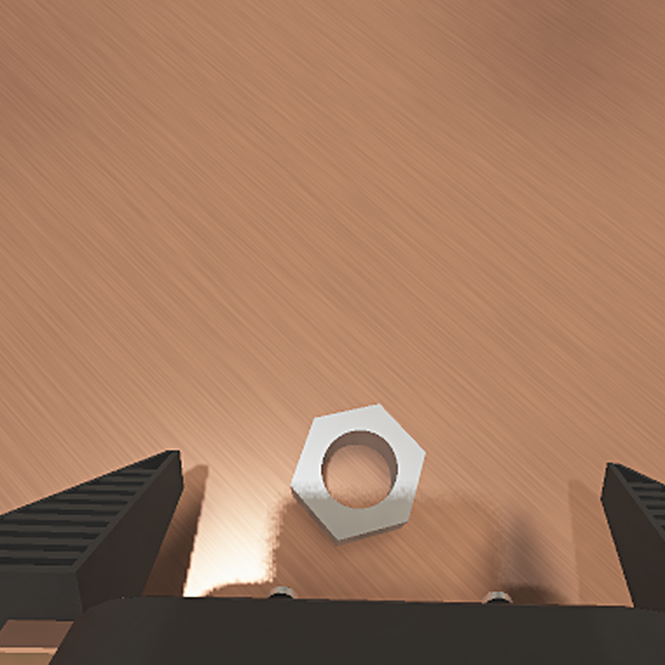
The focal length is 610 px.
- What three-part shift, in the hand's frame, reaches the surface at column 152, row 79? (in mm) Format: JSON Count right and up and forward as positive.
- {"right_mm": -96, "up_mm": 88, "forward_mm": 126}
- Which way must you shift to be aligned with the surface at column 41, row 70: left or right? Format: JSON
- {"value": "left"}
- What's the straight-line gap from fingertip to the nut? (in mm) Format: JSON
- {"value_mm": 23}
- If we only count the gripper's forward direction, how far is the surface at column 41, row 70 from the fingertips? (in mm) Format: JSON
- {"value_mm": 121}
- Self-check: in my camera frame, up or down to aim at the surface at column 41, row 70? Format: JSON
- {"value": "up"}
